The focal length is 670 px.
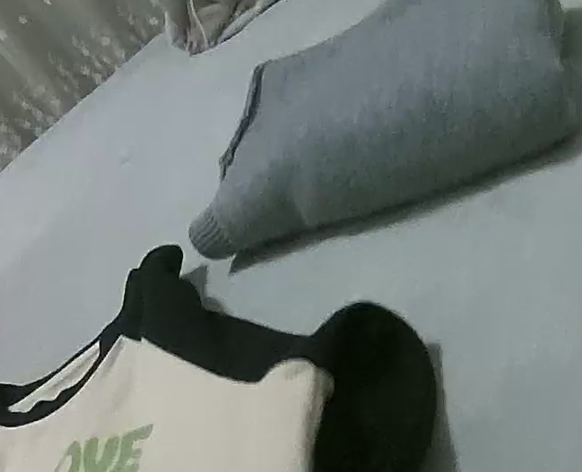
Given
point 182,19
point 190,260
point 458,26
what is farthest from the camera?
point 182,19

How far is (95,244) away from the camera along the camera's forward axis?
541mm

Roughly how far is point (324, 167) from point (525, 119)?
0.09 m

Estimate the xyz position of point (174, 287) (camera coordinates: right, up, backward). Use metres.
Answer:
(-0.057, -0.024, -0.322)

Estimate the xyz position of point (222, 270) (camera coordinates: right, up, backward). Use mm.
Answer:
(-36, -18, -359)

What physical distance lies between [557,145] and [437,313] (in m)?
0.09

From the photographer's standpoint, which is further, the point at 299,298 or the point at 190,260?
the point at 190,260

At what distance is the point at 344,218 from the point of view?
0.30m

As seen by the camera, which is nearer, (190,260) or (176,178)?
(190,260)

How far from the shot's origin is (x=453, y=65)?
0.26 metres

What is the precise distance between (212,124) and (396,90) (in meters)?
0.32

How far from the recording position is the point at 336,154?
0.29 meters

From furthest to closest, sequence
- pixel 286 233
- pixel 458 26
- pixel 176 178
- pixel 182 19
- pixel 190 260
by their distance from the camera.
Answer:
1. pixel 182 19
2. pixel 176 178
3. pixel 190 260
4. pixel 286 233
5. pixel 458 26

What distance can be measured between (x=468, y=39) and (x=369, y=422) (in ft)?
0.56

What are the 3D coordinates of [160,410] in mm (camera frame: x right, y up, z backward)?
(-49, -64, -239)

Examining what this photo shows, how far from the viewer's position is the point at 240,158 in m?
0.35

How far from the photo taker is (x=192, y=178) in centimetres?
50.6

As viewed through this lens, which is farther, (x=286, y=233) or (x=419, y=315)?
(x=286, y=233)

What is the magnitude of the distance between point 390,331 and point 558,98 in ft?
0.40

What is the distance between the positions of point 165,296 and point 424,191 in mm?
130

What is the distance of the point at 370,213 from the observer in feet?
1.01

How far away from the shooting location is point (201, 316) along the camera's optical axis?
0.912 ft

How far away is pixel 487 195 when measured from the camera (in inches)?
10.44
